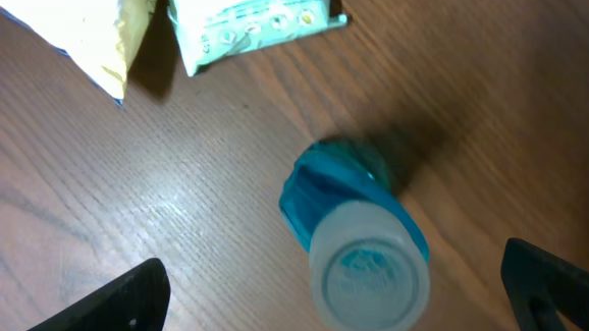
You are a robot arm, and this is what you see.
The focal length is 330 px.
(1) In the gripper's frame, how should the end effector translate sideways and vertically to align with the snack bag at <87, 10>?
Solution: To center the snack bag at <87, 10> on the tool axis, the gripper moves 14.4 centimeters to the left and 6.9 centimeters up.
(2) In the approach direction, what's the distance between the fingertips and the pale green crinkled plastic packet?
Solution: 16.9 centimeters ahead.
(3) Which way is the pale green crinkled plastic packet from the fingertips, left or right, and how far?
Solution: Roughly 5.8 centimeters to the left.
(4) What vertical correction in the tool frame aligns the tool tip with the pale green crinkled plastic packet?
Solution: Move 6.6 centimeters up.
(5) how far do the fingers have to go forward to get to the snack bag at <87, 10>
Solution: 14.4 centimeters in the pointing direction.
